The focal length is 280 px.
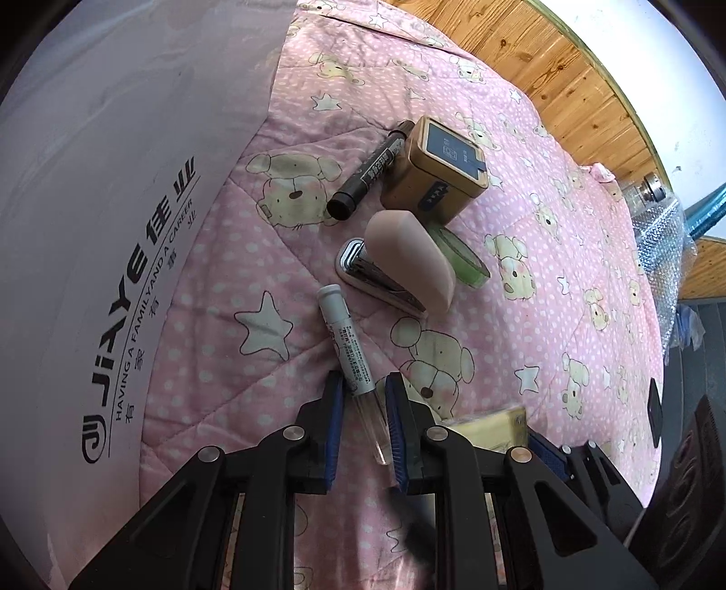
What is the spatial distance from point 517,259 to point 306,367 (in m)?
0.18

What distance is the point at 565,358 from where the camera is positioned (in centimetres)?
19.4

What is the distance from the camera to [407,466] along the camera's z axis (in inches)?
2.69

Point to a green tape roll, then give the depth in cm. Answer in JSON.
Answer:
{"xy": [463, 261], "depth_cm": 13.9}

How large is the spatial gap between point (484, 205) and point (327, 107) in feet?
0.49

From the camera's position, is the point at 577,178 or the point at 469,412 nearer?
the point at 469,412

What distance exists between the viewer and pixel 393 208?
6.46 inches

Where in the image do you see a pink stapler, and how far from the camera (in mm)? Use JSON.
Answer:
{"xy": [404, 268], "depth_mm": 120}

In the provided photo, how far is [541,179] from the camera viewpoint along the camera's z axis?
292 millimetres

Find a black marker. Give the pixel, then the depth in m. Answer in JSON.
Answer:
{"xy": [368, 177], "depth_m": 0.146}

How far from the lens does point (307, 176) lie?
14.9cm

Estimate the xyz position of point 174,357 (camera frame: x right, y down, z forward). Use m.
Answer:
(-0.080, 0.021, 0.097)

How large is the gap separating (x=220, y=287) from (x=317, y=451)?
0.263ft

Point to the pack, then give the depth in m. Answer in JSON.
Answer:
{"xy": [492, 427], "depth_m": 0.123}

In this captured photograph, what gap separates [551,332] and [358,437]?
0.18 m

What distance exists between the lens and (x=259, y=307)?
116 millimetres

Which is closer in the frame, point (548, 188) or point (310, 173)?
point (310, 173)

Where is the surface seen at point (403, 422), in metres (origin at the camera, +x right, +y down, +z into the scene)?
(0.013, 0.037, 0.085)

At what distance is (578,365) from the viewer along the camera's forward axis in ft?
0.66

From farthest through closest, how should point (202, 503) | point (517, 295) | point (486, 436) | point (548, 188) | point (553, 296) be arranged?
point (548, 188) > point (553, 296) > point (517, 295) > point (486, 436) > point (202, 503)

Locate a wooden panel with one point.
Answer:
(567, 77)

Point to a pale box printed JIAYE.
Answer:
[114, 227]

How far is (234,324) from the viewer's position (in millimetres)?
109
